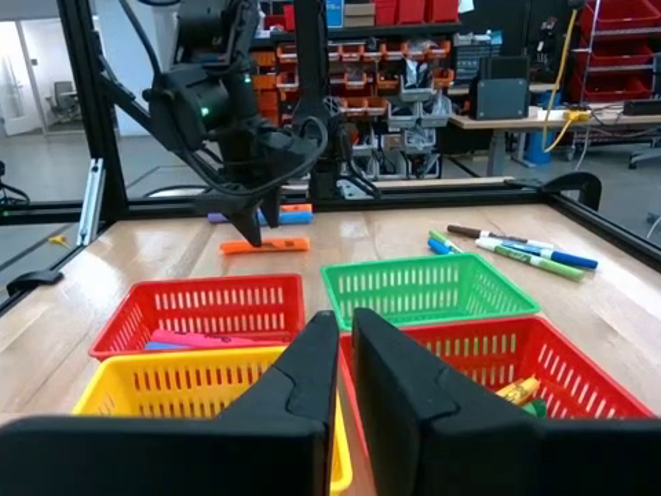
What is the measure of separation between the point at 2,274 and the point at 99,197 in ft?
8.712

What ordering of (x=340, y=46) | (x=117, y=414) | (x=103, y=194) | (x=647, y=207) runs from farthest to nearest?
1. (x=647, y=207)
2. (x=340, y=46)
3. (x=103, y=194)
4. (x=117, y=414)

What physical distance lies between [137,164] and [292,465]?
4079mm

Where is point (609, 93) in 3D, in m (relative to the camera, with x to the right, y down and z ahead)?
(2.016, -1.125, 3.433)

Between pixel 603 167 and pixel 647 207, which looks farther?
pixel 603 167

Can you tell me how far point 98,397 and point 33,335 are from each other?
0.215m

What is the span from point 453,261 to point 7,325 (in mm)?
456

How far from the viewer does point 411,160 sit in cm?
220.0

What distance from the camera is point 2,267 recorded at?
2664mm

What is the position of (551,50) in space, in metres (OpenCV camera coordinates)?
(1.470, -1.321, 3.134)

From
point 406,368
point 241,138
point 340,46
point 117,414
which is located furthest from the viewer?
point 340,46

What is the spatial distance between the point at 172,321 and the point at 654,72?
374.3 centimetres

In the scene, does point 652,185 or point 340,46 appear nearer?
point 340,46

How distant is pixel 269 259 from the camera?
0.589m

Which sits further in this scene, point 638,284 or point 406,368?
point 638,284

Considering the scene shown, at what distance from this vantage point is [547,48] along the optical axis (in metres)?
3.141

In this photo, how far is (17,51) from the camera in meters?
4.289

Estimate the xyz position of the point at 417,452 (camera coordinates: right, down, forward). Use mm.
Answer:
(12, 29, 64)

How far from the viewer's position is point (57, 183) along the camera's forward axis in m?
3.041

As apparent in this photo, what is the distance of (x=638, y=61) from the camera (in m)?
3.341

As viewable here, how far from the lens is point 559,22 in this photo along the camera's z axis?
3158 millimetres

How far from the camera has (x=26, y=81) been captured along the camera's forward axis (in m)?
4.402

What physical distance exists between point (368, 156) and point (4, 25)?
4.320 metres
